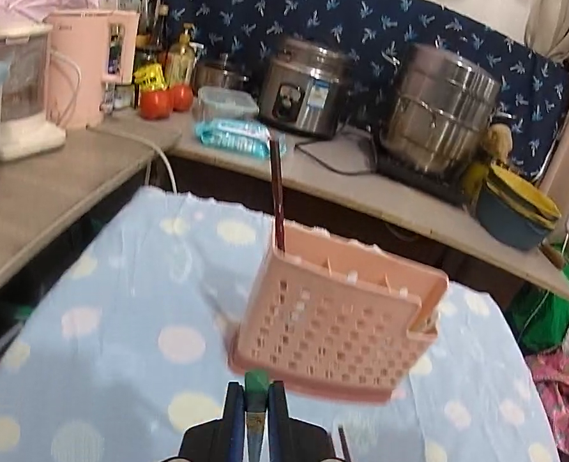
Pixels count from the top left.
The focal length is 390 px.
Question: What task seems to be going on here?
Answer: The gripper seems to be putting chopsticks into the pink holder.

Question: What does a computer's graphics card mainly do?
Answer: Renders images for display

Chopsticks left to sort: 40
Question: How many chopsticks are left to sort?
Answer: There are 40 chopsticks left to sort.

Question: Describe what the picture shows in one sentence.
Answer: A gripper faces a pink perforated holder with a dark stick standing in it, on a light blue polka-dot cloth, with kitchen counters and metal pots behind.

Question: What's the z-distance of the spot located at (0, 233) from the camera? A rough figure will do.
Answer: ~38 cm.

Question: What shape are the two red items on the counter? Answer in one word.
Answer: Round

